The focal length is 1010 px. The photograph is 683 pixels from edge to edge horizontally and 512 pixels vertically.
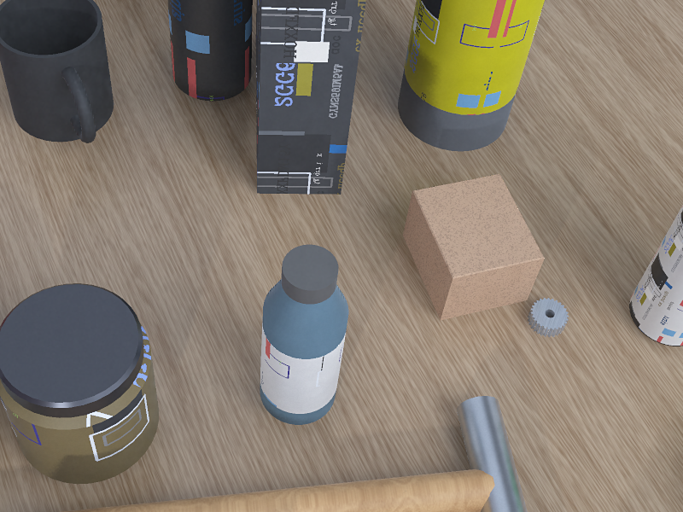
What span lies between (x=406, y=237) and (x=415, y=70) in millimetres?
126

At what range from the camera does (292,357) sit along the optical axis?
563mm

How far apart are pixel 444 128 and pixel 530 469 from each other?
0.881 ft

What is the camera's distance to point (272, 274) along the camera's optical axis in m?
0.694

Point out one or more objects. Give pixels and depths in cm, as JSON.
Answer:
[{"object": "jar", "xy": [78, 382], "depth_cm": 52.6}, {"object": "mug", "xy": [56, 75], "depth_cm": 69.6}, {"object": "box", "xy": [471, 246], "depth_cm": 65.8}, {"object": "bottle", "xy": [303, 337], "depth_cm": 54.9}]

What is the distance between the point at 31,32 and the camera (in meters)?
0.747

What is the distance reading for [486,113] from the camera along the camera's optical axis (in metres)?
0.747

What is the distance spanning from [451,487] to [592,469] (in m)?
0.101

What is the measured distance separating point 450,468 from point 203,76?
0.345 metres

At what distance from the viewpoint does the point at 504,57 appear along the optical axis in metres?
0.704

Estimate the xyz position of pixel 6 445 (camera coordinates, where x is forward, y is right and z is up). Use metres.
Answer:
(0.604, -0.201, -0.114)

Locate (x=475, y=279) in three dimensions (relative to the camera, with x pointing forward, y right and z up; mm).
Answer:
(652, 87, -15)

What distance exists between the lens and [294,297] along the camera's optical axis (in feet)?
1.748

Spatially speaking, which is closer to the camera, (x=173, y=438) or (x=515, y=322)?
(x=173, y=438)

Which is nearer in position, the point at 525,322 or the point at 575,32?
the point at 525,322

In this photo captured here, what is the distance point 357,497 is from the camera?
0.576 meters

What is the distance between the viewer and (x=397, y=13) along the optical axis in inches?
34.10

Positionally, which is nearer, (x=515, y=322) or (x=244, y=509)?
(x=244, y=509)
